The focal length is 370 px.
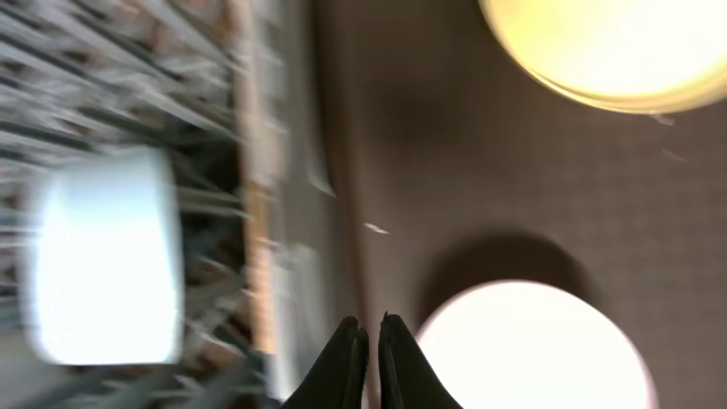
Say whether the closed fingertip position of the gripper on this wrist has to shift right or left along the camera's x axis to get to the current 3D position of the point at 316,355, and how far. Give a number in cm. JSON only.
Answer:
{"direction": "left", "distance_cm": 2.6}

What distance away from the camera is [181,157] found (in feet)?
0.850

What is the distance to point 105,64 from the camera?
26.8 cm

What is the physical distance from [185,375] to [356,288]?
0.446 ft

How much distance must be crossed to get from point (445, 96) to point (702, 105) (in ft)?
0.521

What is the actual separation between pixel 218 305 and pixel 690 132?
0.328 metres

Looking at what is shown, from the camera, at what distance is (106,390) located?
0.845 ft

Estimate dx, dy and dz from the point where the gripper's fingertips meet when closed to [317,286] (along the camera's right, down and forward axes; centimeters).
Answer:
(-2.7, 1.3, 11.6)

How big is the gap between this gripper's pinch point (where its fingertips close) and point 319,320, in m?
0.119

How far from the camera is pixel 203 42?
0.258 m

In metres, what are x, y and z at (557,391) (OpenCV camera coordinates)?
(0.117, 0.114, 0.225)

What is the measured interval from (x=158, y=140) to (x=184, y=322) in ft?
0.427

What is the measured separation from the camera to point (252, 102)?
16.2 cm

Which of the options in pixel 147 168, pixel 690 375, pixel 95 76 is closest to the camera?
pixel 147 168

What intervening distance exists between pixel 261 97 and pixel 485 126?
147 millimetres

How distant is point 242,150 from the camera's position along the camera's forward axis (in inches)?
10.04

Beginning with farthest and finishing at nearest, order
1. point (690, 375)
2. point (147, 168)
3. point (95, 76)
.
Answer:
point (95, 76) > point (690, 375) > point (147, 168)

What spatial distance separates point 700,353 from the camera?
221 mm

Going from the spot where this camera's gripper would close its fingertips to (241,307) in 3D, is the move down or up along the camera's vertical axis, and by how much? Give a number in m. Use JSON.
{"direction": "down", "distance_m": 0.036}

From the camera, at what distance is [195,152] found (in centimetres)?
25.9

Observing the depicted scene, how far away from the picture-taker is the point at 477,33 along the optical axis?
249 millimetres

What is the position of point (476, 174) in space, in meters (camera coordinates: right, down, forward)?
(0.073, -0.021, 0.243)

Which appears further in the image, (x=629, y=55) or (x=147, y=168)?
(x=629, y=55)

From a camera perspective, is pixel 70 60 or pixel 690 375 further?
pixel 70 60

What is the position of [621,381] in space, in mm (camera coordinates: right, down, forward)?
(152, 105, 217)

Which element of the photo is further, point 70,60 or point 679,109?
point 70,60

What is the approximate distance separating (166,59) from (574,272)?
313 mm
